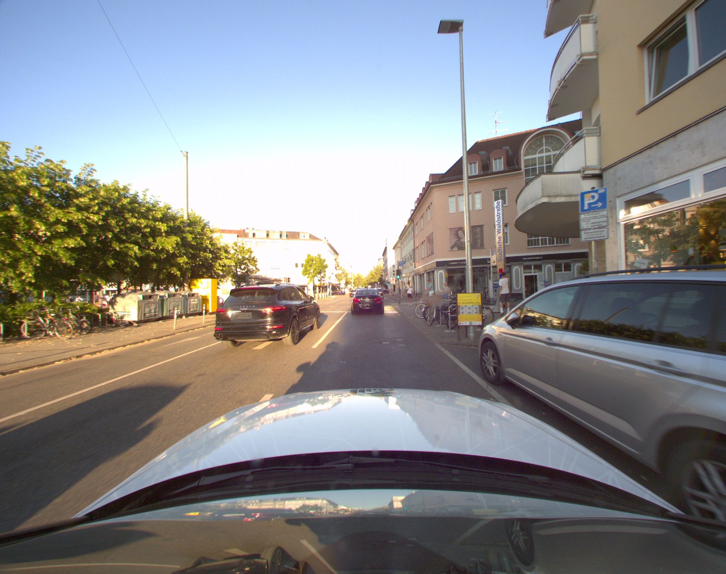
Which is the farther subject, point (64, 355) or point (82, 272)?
point (82, 272)

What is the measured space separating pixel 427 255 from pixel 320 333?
76.4 ft

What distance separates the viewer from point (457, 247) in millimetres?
25403

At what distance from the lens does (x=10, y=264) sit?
9.28 m

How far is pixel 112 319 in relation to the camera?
43.2ft

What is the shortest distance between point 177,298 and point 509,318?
57.4 feet

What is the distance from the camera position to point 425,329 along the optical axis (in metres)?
9.33

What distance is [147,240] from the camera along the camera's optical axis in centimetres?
1465

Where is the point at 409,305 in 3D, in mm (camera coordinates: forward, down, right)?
(21915, 1563, 3346)

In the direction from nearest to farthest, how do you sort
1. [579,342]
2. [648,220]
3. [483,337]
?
[579,342]
[483,337]
[648,220]

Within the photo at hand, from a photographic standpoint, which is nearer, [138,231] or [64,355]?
[64,355]

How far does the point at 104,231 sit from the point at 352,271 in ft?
170

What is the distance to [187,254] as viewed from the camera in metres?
18.4

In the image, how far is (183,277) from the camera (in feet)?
59.1

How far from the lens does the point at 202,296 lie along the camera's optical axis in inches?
723

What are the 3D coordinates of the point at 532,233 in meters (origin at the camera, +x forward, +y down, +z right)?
(12.41, -2.34, 7.50)

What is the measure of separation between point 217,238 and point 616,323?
2221 centimetres

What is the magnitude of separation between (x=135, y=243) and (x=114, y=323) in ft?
13.4

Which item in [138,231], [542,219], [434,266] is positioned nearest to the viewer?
[542,219]

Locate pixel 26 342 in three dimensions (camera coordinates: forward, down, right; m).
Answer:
(9.31, 1.92, -11.70)

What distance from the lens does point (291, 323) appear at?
23.6ft

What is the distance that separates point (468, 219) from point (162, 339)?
442 inches

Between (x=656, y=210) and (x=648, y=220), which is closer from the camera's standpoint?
(x=656, y=210)
